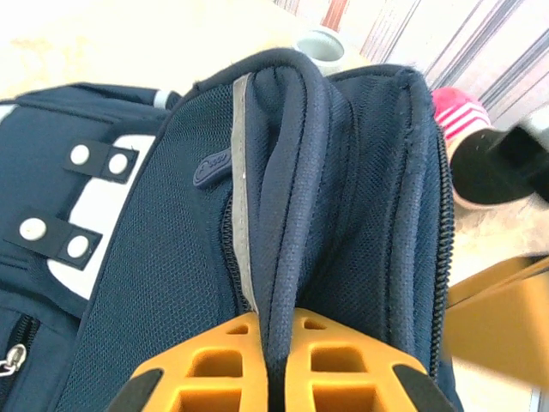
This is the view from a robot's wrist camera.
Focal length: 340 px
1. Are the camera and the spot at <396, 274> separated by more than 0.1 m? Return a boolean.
false
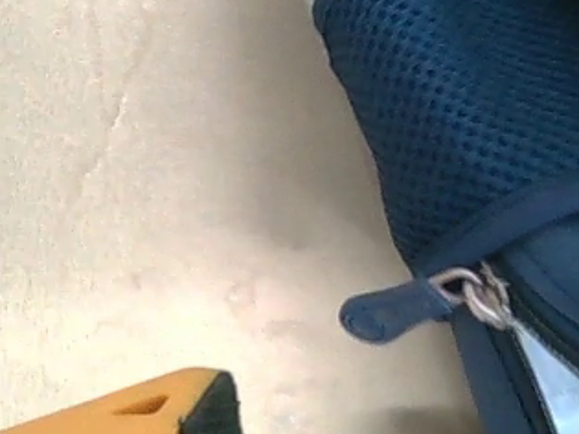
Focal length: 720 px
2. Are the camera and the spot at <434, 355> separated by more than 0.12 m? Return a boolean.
true
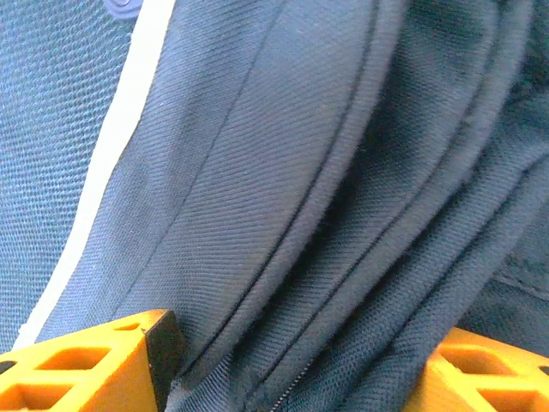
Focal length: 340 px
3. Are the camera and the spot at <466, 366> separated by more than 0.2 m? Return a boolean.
false
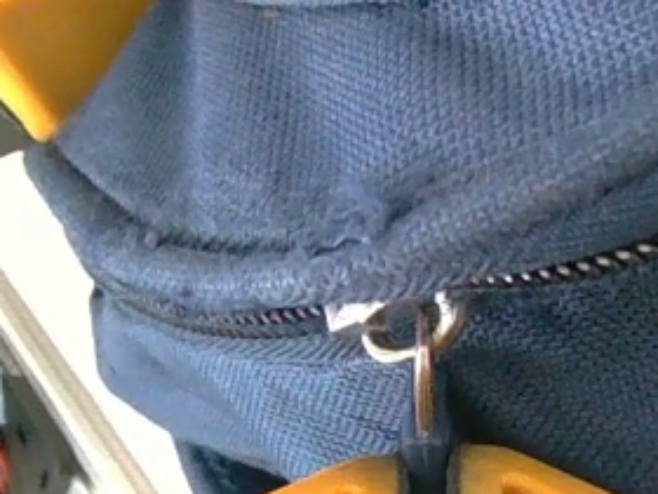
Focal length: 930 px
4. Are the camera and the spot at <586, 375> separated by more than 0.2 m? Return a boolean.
false
